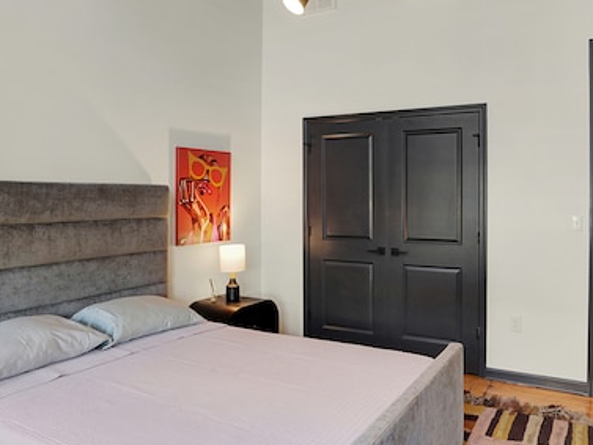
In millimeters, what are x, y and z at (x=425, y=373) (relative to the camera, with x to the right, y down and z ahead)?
(573, 662, 2208)

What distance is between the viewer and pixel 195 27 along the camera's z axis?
3886 mm

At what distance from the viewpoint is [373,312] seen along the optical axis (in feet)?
13.8

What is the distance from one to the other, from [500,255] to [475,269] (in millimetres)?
221

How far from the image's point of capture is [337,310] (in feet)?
14.4

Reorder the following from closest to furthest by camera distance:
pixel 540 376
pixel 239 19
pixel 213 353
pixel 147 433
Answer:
pixel 147 433 → pixel 213 353 → pixel 540 376 → pixel 239 19

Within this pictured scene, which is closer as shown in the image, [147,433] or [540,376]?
[147,433]

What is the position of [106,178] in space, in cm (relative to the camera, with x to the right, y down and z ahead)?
(-118, -28, 331)

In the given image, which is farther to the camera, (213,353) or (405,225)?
(405,225)

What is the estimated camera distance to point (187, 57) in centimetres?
383

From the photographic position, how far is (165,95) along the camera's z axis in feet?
12.1

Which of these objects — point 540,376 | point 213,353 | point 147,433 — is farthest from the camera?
point 540,376

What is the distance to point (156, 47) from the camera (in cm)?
358

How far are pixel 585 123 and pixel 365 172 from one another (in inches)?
66.9

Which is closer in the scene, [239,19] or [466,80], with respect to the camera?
[466,80]

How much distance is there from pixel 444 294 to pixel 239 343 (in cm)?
176

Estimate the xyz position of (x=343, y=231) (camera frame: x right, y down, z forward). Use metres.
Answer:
(0.41, 0.08, 4.30)

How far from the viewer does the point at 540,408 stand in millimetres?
3090

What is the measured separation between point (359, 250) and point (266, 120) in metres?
1.47

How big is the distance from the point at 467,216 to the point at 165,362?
2348 millimetres

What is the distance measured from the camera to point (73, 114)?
10.2 feet

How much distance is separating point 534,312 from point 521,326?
0.14m

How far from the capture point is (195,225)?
13.0 ft
